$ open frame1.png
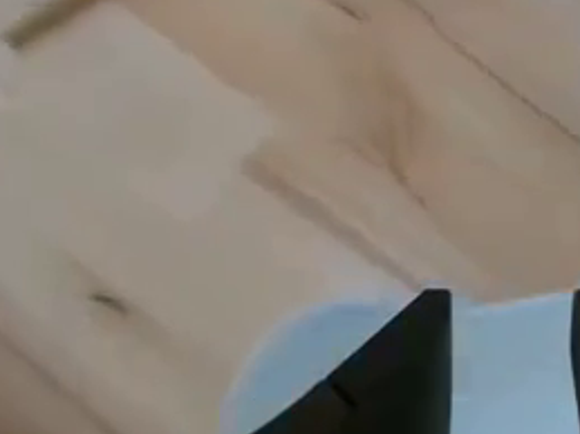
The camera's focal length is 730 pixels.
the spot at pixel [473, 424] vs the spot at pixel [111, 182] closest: the spot at pixel [473, 424]
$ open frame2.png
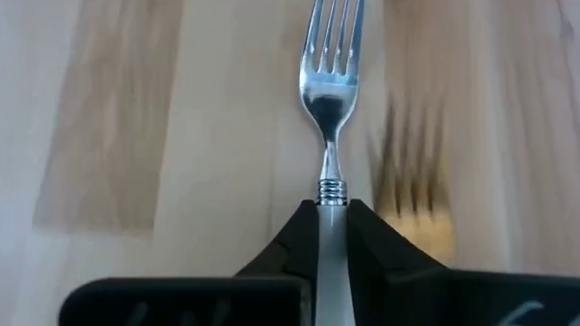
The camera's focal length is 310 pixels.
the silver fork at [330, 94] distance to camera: 12.8cm
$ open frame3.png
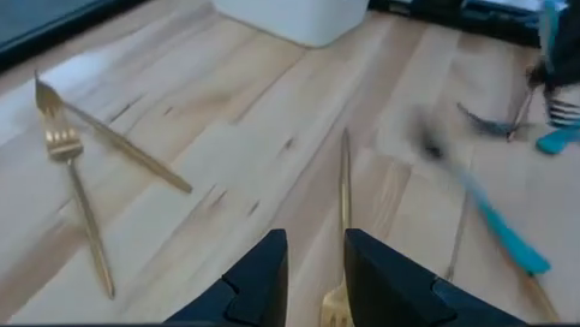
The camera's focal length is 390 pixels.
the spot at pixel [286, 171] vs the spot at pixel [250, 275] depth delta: 23.9cm
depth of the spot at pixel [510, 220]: 29.3cm
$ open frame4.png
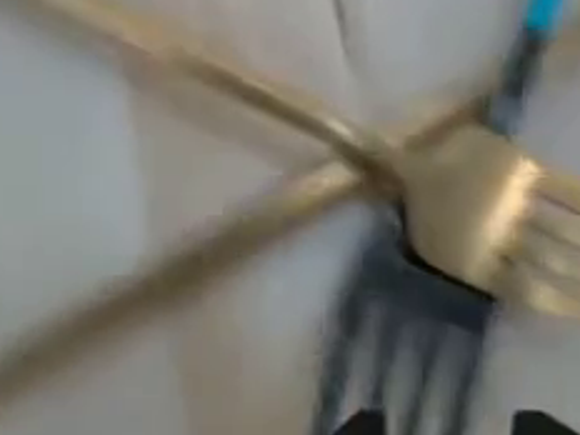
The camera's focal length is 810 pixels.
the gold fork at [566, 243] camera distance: 15.4cm
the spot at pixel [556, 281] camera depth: 15.2cm
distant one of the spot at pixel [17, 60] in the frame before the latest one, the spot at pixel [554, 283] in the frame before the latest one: the spot at pixel [17, 60] in the frame before the latest one
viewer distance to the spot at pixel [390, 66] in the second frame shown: 13.2cm
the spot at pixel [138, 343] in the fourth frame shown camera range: 14.0cm
